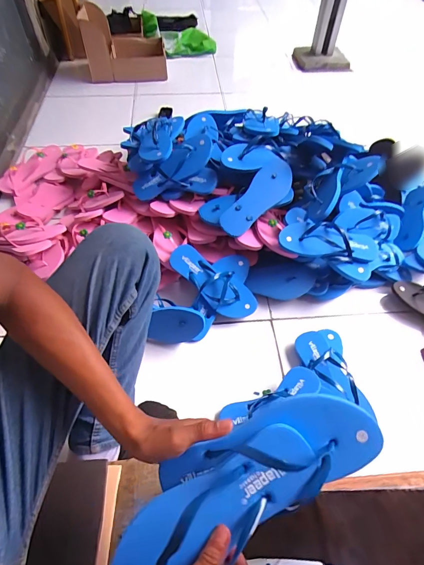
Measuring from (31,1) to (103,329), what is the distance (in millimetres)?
1619

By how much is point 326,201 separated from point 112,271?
0.54 m

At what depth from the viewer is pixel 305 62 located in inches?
63.55

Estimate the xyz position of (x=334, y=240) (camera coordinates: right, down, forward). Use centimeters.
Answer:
(28.8, -9.9, 75.4)

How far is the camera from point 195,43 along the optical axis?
152.6 cm

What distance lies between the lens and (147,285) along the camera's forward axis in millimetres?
487

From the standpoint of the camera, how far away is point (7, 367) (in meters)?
0.43

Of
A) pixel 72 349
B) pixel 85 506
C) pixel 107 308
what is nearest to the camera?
pixel 72 349

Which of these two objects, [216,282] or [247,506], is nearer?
[247,506]

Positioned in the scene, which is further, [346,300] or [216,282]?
[346,300]

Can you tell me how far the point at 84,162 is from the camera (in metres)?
0.96

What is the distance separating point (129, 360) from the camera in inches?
20.61

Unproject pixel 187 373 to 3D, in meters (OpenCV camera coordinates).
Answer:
(-0.064, 0.242, 0.852)

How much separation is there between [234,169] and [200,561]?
0.74 m

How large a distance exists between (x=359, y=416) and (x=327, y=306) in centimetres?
53.4

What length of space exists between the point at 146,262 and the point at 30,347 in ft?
0.61

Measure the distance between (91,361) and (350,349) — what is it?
25.56 inches

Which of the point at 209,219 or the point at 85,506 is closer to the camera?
the point at 85,506

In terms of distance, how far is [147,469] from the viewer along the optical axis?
532 millimetres

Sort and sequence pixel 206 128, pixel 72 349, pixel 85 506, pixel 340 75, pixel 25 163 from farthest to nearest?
pixel 340 75 > pixel 25 163 > pixel 206 128 > pixel 85 506 > pixel 72 349

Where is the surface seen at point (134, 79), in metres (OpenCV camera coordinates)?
(-0.377, -0.991, 1.567)

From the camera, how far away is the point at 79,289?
1.439ft

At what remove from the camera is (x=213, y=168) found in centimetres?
83.6
